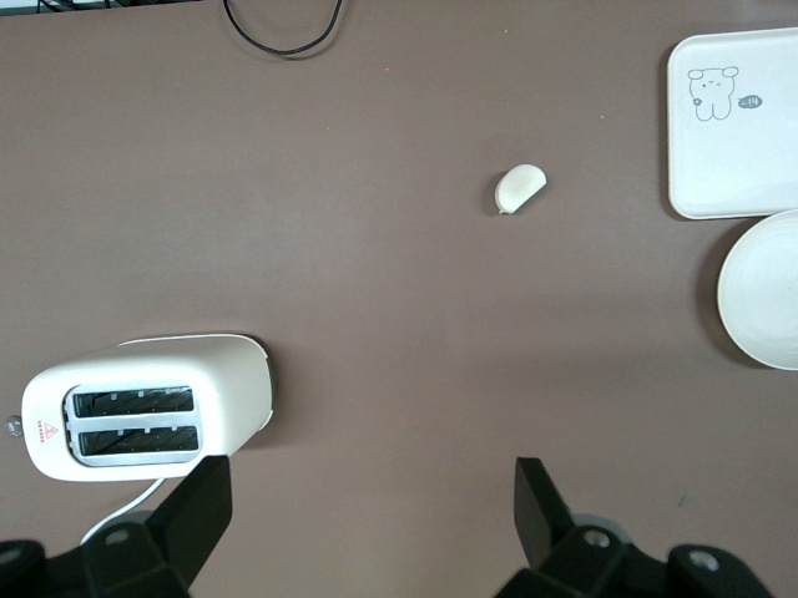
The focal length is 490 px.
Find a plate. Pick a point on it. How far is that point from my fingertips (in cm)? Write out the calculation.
Where the fingertips would meet: pixel (372, 486), depth: about 16.4 cm
Plate: pixel (757, 285), depth: about 60.8 cm
Ahead = object depth - fingertip depth = 60.8 - 16.4 = 44.4 cm
Right of the fingertips: about 46.1 cm
Down from the fingertips: about -8.6 cm
Distance = sqrt(ahead^2 + right^2 + down^2) = sqrt(44.4^2 + 46.1^2 + (-8.6)^2) = 64.6 cm
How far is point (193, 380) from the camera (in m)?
0.492
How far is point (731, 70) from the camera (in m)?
0.588
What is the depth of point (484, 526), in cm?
64.9
